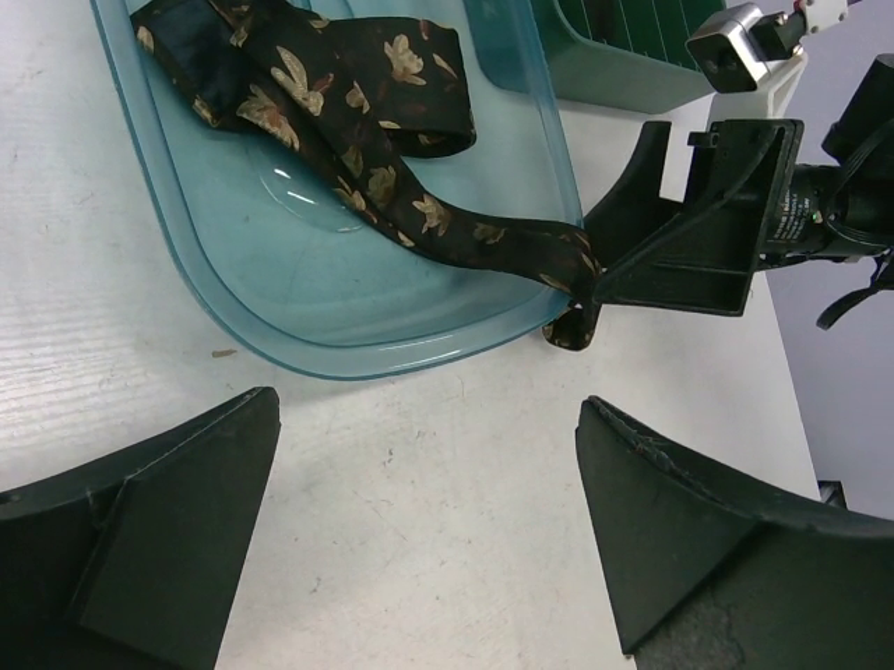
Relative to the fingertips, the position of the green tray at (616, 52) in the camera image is higher.
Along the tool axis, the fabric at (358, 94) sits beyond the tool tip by 19.9 cm.
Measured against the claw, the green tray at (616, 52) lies right.
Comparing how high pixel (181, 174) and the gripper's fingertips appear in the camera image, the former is higher.
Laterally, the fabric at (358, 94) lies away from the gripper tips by 4.3 cm to the left.
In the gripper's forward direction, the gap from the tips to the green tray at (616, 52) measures 34.4 cm.
